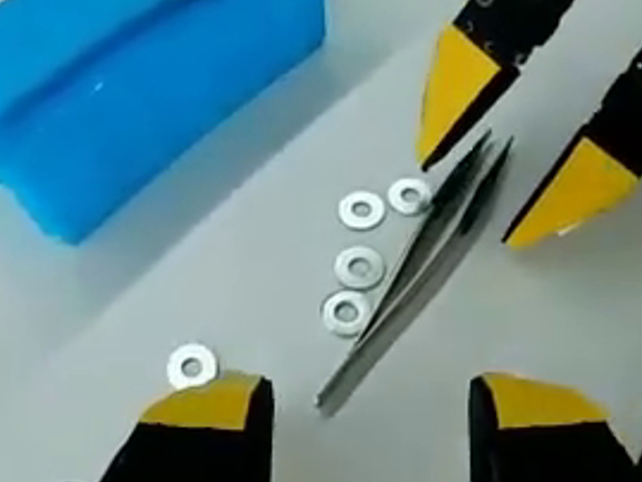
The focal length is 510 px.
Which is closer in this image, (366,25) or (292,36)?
(292,36)

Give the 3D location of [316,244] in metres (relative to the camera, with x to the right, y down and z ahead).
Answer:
(-0.002, 0.001, 0.170)

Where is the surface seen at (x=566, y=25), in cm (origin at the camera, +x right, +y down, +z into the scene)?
(13.2, -11.3, 23.0)

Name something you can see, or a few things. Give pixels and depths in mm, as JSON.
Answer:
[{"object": "washers", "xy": [363, 211], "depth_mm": 175}]

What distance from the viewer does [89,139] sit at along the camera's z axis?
0.506 feet

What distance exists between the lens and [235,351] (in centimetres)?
15.1

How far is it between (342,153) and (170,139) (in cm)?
6.7

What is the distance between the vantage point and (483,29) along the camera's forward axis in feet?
0.411

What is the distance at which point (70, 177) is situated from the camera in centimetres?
15.6

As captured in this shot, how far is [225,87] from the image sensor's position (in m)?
0.195

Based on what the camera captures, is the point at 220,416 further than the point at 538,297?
No

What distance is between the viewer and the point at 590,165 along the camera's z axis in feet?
0.404

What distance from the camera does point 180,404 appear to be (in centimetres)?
9.4

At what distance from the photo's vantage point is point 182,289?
6.45 inches

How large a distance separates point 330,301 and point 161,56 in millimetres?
100

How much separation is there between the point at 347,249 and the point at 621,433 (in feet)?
0.349

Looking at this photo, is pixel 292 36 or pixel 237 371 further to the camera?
pixel 292 36

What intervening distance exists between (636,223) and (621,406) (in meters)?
0.072
